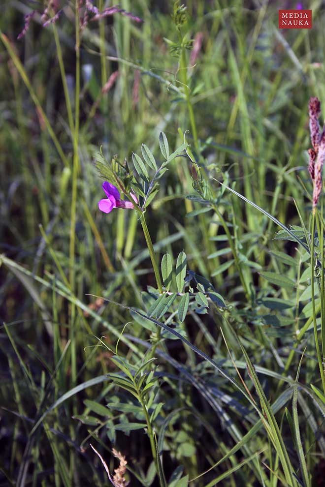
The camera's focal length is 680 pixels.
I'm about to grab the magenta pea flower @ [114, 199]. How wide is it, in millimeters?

14 millimeters

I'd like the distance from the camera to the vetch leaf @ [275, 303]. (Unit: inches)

17 inches

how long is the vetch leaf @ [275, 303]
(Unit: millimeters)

24 millimeters

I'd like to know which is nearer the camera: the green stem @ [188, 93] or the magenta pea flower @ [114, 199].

the magenta pea flower

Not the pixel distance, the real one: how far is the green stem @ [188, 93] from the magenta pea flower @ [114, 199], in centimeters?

11 centimeters

